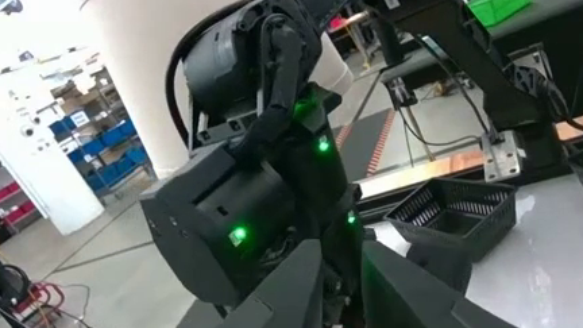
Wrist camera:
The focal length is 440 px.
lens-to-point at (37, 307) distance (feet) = 10
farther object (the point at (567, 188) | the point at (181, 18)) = point at (567, 188)
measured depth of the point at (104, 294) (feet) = 11
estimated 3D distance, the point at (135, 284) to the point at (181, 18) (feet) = 11
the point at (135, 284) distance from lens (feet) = 11
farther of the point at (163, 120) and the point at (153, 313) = point at (153, 313)
